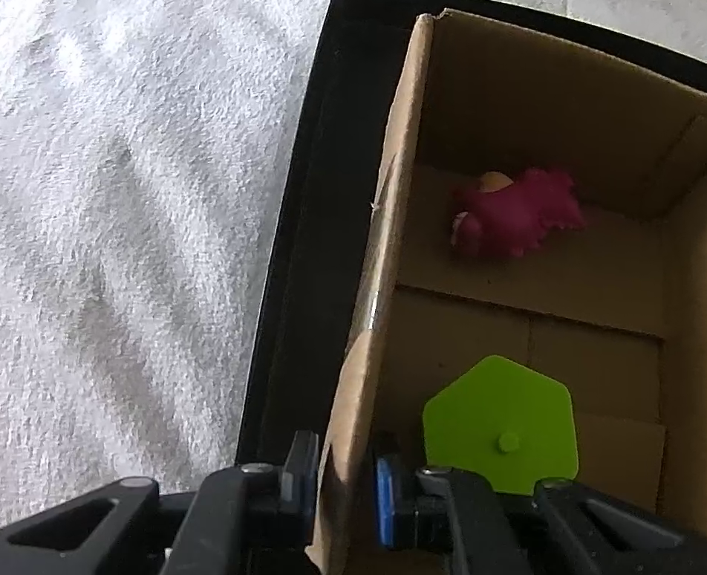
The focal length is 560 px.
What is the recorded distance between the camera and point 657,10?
39.0 cm

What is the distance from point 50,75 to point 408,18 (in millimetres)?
242

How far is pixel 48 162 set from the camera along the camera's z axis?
0.938ft

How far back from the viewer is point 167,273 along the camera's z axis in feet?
0.853

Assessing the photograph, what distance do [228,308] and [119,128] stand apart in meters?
0.137

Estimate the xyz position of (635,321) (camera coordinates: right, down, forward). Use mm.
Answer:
(140, 16, 249)

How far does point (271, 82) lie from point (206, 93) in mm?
40

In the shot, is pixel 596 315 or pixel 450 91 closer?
pixel 450 91

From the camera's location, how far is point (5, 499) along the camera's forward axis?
21.8cm

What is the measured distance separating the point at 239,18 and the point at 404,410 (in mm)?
284

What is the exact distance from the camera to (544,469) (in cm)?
17.3

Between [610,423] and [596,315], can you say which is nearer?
[610,423]

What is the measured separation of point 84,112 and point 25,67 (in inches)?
3.42

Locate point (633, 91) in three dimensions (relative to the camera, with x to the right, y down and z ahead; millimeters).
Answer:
(116, -82, 198)

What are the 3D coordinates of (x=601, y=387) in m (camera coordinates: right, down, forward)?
(0.116, 0.046, 0.238)

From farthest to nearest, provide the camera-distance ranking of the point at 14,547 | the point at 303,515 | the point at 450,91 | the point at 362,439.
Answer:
the point at 450,91 > the point at 362,439 > the point at 303,515 > the point at 14,547

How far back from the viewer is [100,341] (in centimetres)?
24.6

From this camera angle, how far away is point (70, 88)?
0.313 m

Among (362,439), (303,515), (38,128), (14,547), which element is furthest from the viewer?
(38,128)

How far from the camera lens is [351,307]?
0.838 ft

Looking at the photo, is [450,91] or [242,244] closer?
[450,91]

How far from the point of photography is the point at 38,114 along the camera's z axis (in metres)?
0.303

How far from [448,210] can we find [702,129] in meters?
0.129
